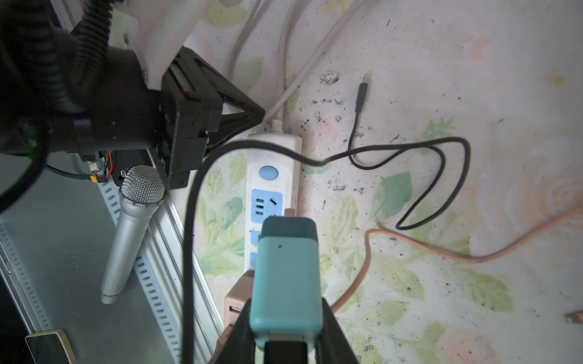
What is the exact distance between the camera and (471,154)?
17.4 cm

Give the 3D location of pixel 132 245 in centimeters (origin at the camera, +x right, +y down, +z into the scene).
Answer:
(-21.6, 6.9, 28.8)

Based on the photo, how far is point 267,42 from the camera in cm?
20.8

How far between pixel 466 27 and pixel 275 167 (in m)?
0.186

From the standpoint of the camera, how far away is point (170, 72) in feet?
0.403

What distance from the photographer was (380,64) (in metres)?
0.183

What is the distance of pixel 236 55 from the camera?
22.0cm

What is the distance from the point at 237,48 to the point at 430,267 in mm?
287

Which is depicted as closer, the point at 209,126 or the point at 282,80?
the point at 209,126

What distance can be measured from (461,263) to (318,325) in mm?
196

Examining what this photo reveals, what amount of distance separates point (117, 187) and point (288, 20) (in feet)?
1.042

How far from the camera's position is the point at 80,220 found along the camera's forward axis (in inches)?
13.82

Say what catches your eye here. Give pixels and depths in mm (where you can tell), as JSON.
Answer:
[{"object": "pink adapter", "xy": [234, 310]}, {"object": "plug", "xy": [287, 277], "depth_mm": 79}, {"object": "orange cable", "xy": [442, 252]}, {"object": "black USB-C cable", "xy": [361, 94]}]

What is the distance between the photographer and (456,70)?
16.8 centimetres

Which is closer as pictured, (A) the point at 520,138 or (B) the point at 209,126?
(B) the point at 209,126

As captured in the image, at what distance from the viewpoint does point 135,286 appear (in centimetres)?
33.8

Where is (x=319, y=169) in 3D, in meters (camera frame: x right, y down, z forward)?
(0.036, -0.023, 0.215)
